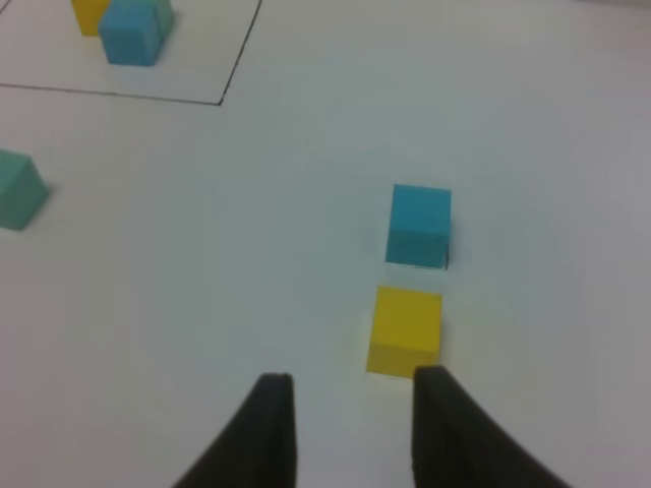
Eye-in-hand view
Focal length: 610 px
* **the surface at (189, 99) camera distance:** 0.563 metres
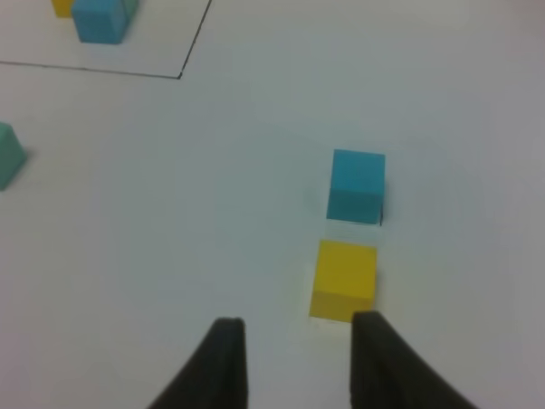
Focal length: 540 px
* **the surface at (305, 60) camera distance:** 0.575 metres
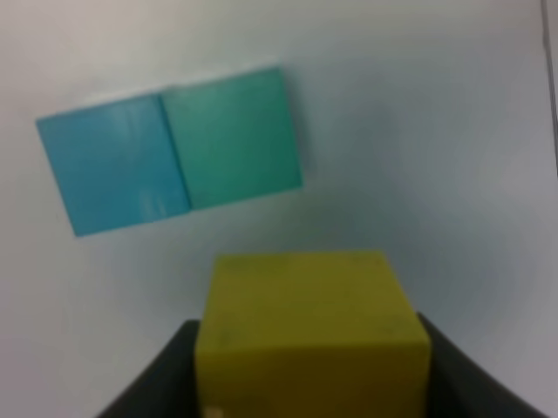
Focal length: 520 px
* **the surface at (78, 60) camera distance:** 0.201 metres
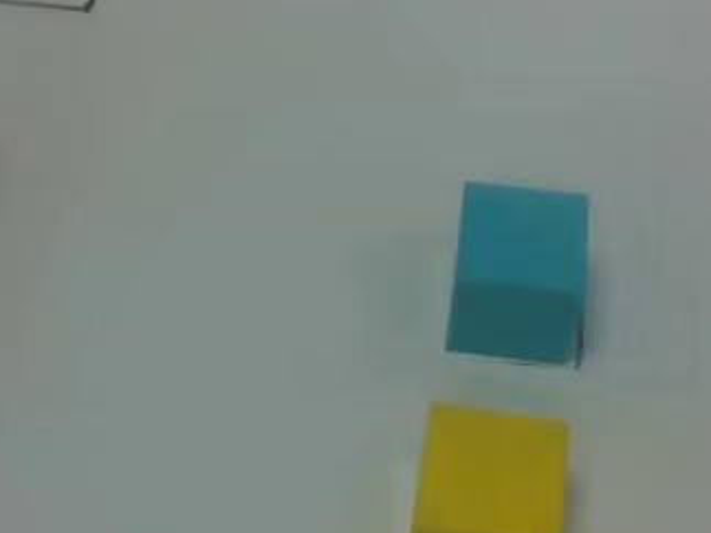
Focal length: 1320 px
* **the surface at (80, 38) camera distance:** 0.548 metres
